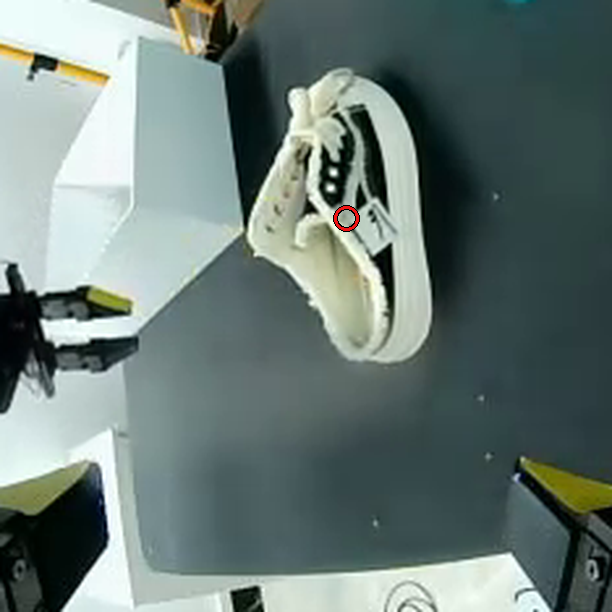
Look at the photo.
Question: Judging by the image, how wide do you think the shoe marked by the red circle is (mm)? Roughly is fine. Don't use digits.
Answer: one hundred thirty-eight millimetres

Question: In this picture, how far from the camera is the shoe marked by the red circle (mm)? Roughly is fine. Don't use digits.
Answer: three hundred eighty-eight millimetres

